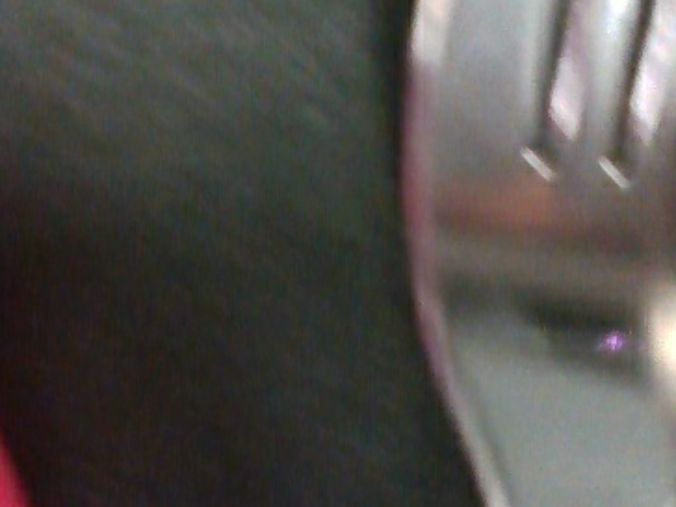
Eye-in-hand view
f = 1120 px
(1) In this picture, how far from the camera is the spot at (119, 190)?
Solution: About 8.2 cm.
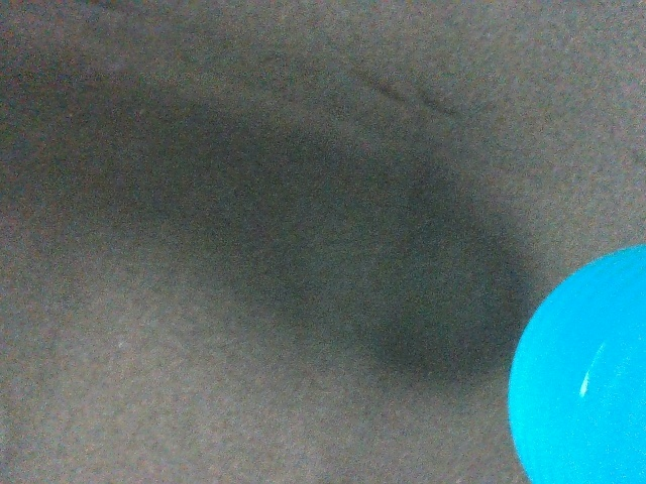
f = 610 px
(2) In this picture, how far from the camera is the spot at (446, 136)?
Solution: About 17.9 cm.
